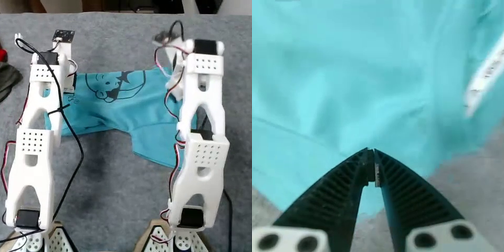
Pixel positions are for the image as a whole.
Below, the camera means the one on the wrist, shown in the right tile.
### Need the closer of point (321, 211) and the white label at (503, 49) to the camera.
point (321, 211)

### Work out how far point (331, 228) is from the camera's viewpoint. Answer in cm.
8.1 centimeters

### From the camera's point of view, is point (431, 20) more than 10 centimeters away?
yep

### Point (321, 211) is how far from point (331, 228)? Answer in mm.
9 millimeters

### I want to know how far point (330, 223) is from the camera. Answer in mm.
83 millimeters

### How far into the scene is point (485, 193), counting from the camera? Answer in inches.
7.5 inches

